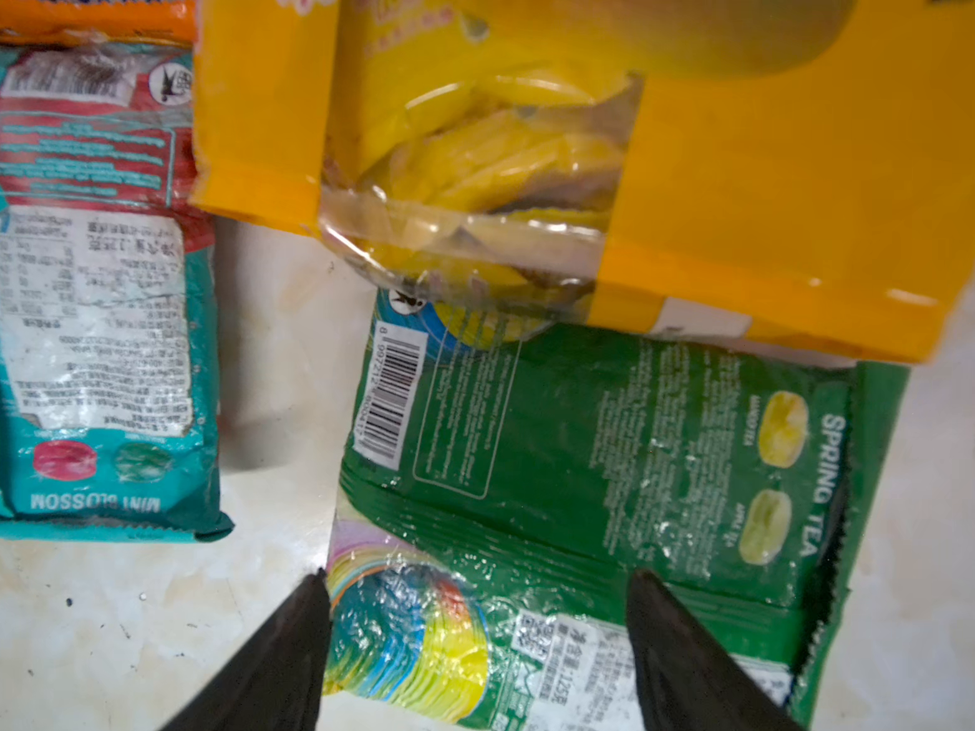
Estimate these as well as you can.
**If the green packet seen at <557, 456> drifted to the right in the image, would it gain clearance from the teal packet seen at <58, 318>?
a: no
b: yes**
b

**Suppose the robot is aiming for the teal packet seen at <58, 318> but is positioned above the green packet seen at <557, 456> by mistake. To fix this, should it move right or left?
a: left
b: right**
a

